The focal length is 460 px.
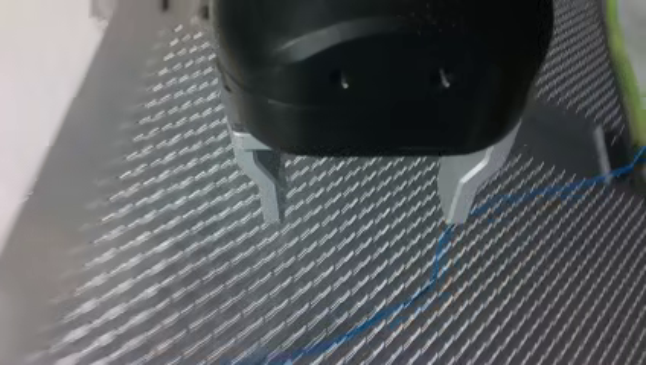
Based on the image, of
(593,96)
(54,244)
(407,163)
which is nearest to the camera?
(54,244)

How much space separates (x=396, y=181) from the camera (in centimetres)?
52.7

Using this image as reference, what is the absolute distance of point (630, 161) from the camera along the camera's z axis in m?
0.737

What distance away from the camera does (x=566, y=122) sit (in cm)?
71.1

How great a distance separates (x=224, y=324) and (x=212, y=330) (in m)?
0.011

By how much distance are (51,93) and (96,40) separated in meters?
0.076

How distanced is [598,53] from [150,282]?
33.38 inches

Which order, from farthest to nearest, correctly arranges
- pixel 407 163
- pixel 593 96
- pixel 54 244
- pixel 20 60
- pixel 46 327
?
pixel 593 96 > pixel 407 163 > pixel 20 60 > pixel 54 244 > pixel 46 327

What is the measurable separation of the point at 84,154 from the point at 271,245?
7.08 inches

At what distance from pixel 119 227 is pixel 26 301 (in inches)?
3.31

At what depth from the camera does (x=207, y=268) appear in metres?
0.400

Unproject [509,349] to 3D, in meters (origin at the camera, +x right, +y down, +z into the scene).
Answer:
(0.193, 0.162, 0.496)

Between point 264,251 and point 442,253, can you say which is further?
point 442,253

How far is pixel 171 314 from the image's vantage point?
37.3cm

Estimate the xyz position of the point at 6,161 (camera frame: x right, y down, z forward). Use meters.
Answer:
(-0.259, -0.028, 0.373)

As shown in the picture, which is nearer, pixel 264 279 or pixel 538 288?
pixel 264 279

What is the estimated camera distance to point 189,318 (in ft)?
1.237

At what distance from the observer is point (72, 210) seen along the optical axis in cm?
37.6

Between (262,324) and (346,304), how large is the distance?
8.4 centimetres

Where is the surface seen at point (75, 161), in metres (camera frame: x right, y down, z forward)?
(-0.214, -0.030, 0.393)

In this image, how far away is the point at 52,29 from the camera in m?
0.438

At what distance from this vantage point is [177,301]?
37.9cm

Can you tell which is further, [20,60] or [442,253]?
[442,253]
